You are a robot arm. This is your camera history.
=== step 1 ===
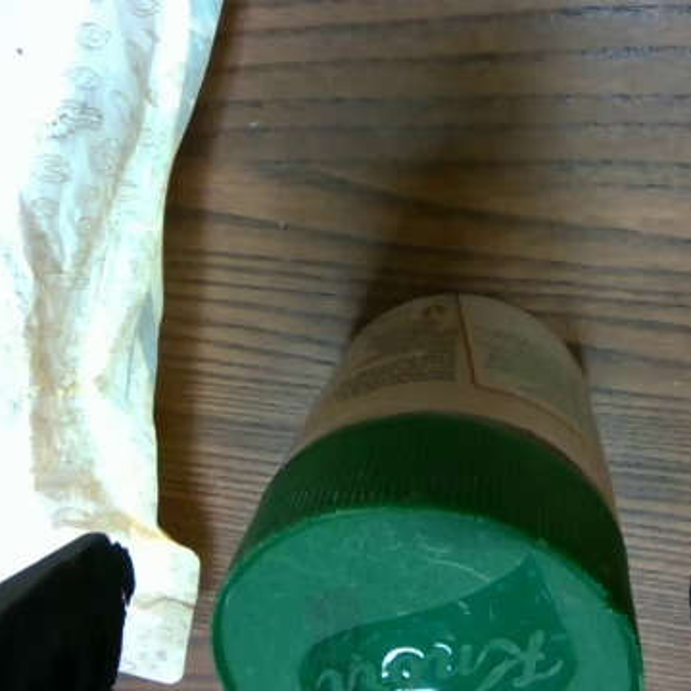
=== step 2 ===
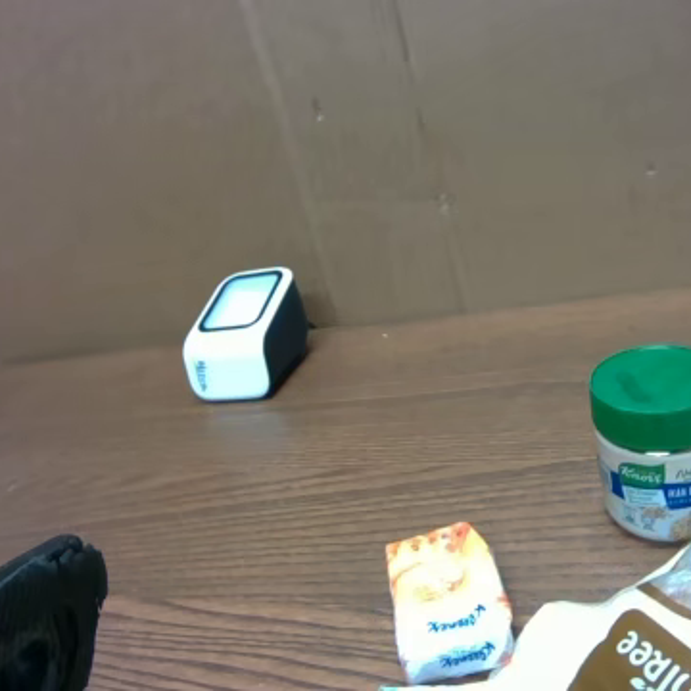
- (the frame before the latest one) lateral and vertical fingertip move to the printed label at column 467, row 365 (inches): right: 0.3, then up: 0.8
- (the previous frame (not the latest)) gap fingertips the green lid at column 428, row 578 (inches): 0.4
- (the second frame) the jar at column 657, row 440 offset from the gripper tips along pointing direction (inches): 6.9
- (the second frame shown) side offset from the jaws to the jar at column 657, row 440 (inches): right: 4.3
